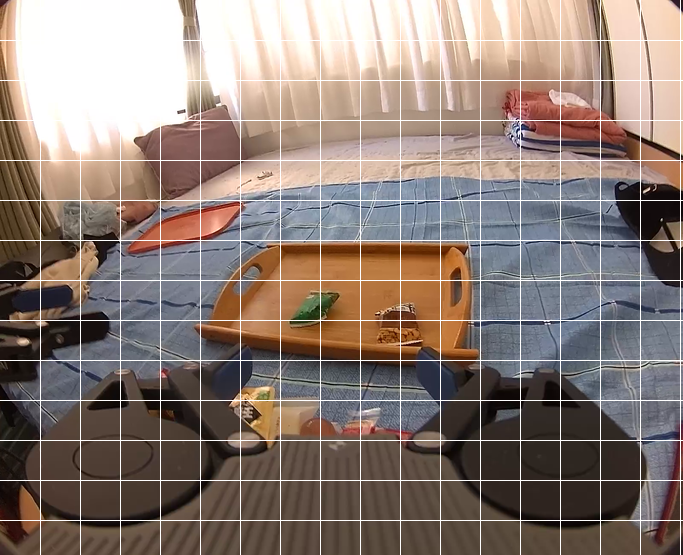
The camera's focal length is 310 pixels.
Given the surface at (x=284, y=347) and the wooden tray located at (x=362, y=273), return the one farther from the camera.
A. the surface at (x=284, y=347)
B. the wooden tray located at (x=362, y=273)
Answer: B
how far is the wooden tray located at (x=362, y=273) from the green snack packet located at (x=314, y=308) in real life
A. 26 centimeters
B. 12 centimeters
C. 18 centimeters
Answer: B
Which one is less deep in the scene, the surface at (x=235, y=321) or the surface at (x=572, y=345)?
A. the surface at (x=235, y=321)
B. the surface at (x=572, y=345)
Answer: B
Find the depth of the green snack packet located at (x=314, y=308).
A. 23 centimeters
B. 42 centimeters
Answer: B
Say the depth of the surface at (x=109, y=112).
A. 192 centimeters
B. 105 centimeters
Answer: B
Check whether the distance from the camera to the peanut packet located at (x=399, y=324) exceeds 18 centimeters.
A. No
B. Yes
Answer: B
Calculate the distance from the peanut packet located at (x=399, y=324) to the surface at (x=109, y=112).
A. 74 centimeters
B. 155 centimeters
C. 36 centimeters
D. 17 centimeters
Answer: B
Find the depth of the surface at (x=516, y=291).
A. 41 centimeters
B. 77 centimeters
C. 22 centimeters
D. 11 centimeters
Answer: A
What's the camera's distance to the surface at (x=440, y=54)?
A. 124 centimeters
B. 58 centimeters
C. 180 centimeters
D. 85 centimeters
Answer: A
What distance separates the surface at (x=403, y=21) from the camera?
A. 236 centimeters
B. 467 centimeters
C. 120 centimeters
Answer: C
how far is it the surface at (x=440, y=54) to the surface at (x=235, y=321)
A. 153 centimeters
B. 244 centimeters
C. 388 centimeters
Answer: A
